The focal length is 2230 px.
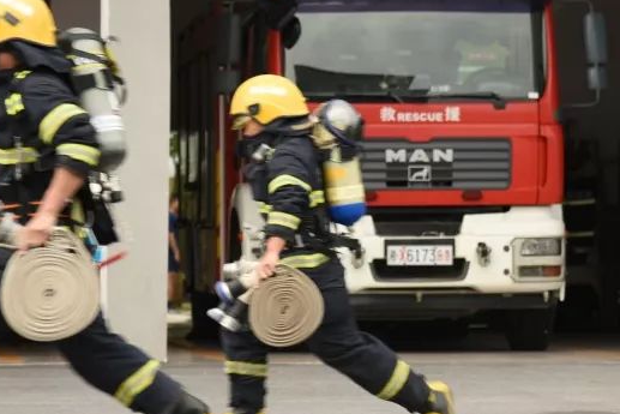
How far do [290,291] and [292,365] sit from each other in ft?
21.8

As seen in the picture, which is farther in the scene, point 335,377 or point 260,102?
point 335,377

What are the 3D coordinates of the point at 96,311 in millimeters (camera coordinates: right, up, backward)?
(-775, -379, -8153)

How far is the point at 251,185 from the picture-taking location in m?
9.86

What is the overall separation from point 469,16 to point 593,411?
4.68 m

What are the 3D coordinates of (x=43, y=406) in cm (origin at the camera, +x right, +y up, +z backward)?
(-151, -113, -1272)

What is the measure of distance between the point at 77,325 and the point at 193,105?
12232 millimetres

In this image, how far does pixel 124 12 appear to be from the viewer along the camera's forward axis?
15.2m

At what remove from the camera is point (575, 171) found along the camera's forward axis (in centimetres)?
2374

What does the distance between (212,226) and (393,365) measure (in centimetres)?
918

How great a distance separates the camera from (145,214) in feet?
49.9

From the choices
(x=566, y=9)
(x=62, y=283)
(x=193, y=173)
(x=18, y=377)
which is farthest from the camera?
(x=566, y=9)

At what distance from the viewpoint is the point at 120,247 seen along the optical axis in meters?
15.1

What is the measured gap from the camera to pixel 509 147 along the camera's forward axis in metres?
16.2

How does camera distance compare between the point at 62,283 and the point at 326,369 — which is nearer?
the point at 62,283

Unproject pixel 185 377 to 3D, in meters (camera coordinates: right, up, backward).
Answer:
(-0.81, -1.11, -14.56)

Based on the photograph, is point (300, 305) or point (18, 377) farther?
point (18, 377)

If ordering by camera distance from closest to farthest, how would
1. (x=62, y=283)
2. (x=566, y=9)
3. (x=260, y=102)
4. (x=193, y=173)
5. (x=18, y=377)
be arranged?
(x=62, y=283) → (x=260, y=102) → (x=18, y=377) → (x=193, y=173) → (x=566, y=9)

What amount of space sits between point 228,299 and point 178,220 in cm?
1175

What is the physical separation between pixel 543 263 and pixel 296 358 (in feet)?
6.68

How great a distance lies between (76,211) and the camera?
840 cm

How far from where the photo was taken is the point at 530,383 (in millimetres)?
14234

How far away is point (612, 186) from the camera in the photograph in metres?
23.3
